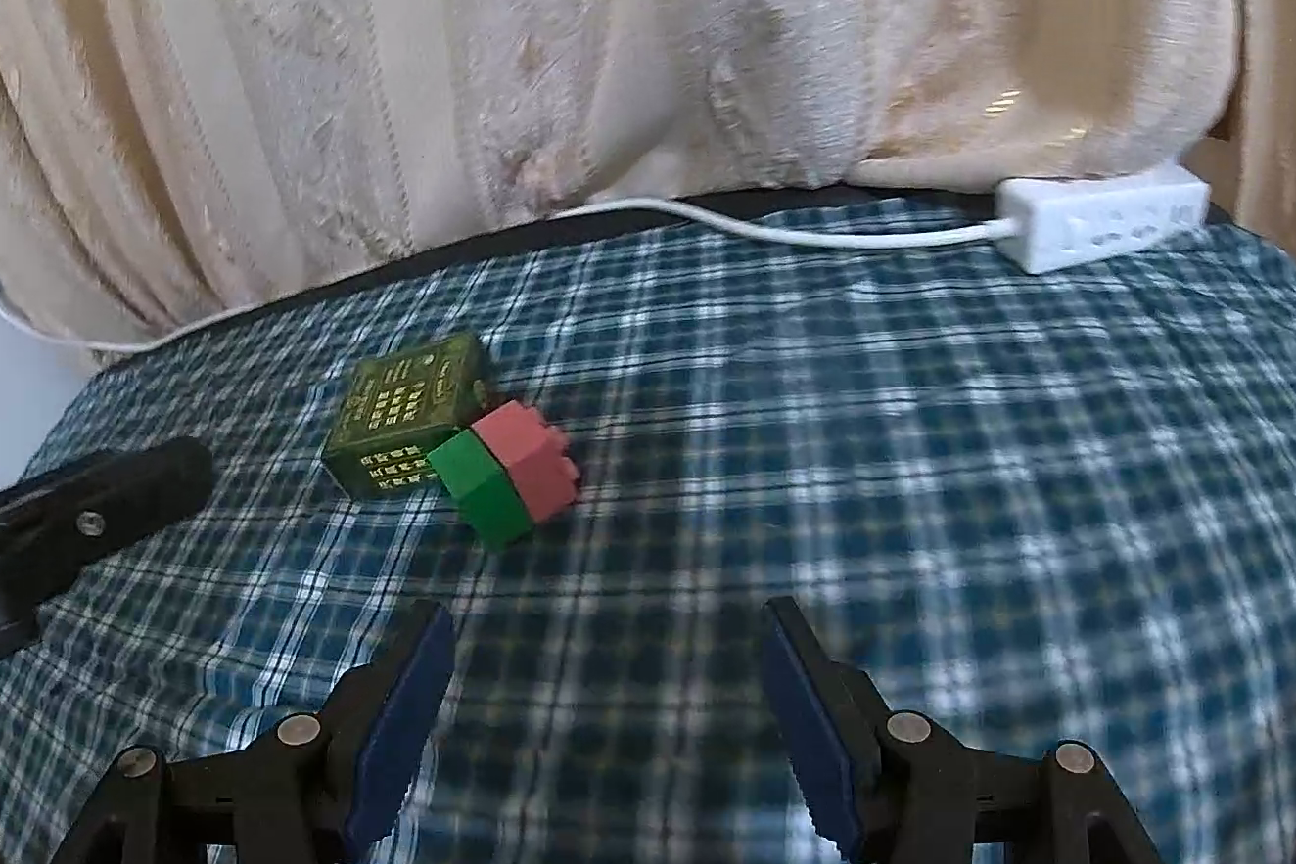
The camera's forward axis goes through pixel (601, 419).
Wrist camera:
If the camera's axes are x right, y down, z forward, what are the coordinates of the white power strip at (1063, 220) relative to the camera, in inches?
(9.3, -4.7, 9.0)
